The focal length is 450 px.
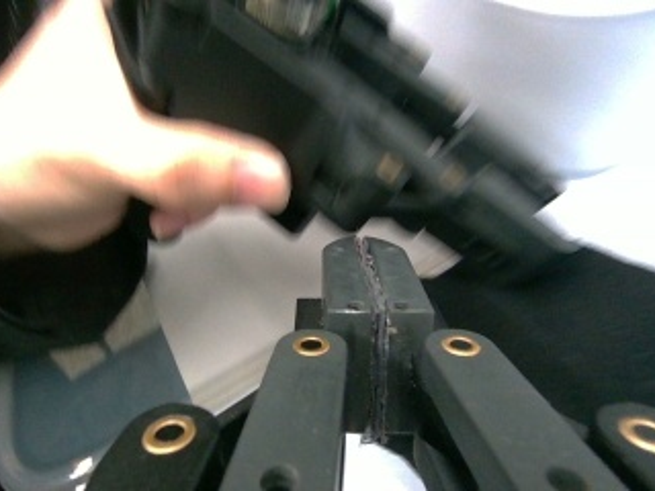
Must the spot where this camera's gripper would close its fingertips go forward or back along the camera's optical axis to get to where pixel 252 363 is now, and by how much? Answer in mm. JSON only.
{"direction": "forward", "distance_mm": 63}

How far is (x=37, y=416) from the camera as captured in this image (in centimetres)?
18.0

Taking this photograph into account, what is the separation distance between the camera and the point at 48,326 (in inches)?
7.19

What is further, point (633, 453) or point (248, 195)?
point (248, 195)

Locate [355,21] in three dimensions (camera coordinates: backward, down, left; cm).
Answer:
(-14.9, -7.6, -0.9)

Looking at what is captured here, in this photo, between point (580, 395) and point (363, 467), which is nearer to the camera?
point (580, 395)

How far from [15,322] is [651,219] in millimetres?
257

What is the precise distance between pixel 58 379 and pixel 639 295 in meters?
0.218

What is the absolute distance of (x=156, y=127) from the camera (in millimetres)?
109

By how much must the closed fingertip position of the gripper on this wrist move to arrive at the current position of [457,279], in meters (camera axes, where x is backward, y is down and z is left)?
(-0.030, 0.004, -0.034)

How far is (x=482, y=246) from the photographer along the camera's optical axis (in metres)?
0.130

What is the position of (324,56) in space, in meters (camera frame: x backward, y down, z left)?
(-0.132, -0.056, 0.001)

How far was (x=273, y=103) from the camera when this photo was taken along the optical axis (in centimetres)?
10.5

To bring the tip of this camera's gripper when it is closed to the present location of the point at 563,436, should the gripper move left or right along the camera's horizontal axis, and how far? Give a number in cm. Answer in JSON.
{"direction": "right", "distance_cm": 1.8}

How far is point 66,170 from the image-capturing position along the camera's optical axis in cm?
12.0

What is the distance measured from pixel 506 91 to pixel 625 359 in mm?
119

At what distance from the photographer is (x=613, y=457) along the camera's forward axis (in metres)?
0.049

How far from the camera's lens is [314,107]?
104 mm

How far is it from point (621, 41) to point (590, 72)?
13 mm

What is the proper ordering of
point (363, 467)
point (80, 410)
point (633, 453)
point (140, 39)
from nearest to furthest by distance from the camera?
point (633, 453) → point (140, 39) → point (363, 467) → point (80, 410)

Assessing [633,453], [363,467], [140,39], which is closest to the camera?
[633,453]

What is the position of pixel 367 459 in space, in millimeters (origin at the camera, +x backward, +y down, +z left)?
(-142, 69, -13)

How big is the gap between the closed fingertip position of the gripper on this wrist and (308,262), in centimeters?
9.3

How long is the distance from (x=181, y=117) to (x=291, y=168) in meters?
0.030

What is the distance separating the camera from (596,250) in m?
0.134

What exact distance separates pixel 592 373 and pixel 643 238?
0.094 m

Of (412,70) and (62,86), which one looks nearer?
(62,86)
